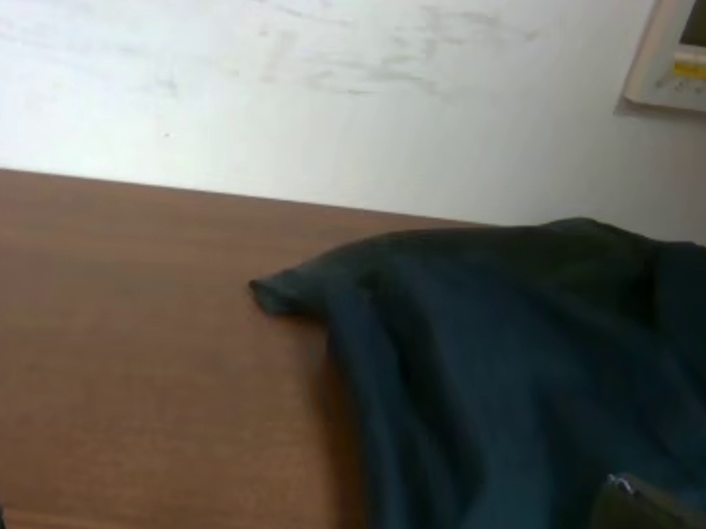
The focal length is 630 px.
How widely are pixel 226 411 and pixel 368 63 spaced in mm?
359

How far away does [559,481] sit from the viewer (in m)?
0.33

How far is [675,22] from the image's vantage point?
1.928 ft

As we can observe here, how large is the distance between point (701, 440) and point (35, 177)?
56.9 centimetres

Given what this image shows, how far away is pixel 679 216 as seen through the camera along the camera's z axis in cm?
69.8

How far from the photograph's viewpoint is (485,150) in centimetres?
63.5

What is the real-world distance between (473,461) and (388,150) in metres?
0.37

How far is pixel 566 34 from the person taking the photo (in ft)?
1.93

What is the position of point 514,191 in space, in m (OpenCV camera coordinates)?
(0.163, -0.074, 0.661)

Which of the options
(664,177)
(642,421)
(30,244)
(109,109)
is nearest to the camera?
(642,421)

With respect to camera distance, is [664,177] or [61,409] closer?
[61,409]

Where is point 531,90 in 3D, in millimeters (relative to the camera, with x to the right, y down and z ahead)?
(166, -163, 611)

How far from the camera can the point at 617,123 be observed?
2.089 feet

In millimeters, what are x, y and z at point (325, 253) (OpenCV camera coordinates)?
(-24, -9, 533)

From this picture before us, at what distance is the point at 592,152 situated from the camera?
2.129 feet

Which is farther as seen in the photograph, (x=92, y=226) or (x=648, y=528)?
(x=92, y=226)

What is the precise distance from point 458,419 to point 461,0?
1.269 ft

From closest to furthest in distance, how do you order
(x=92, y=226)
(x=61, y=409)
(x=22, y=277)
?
(x=61, y=409) → (x=22, y=277) → (x=92, y=226)

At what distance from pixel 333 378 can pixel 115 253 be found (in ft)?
0.69

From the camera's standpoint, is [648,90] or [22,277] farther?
[648,90]

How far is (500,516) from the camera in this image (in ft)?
0.99

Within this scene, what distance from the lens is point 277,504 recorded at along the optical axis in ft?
1.00

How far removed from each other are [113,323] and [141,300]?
35 millimetres
